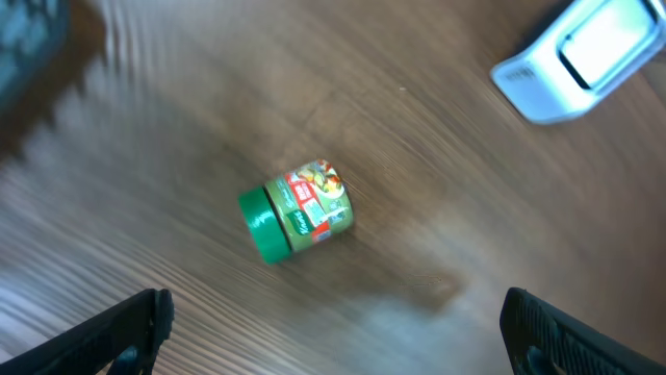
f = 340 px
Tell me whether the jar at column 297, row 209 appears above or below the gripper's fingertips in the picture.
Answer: above
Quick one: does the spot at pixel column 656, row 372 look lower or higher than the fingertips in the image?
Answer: lower
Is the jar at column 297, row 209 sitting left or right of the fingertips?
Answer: left
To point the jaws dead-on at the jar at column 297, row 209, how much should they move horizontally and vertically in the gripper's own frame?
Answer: 0.028 m left, 0.060 m down
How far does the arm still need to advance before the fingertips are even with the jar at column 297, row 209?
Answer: 0.160 m
